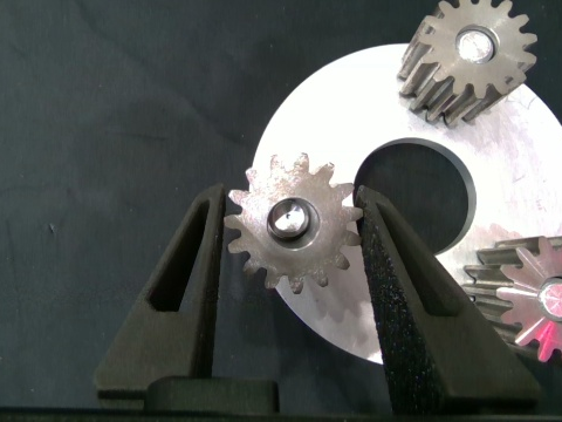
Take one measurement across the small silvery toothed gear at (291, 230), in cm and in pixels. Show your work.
Physical span ≈ 3.7 cm
Edge pixels: (288, 281), (297, 158)
Span in the image = sqrt((297 - 288)^2 + (281 - 158)^2) = 123 px
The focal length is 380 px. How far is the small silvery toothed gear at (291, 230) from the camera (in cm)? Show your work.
Depth = focal length * physical span / span in the image = 380 * 3.7 / 123 = 11.4 cm
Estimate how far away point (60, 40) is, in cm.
18.6
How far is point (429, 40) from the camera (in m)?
0.137
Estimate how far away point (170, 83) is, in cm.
17.9
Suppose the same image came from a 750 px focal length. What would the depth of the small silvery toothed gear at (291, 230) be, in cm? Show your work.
Depth = focal length * physical span / span in the image = 750 * 3.7 / 123 = 22.6 cm
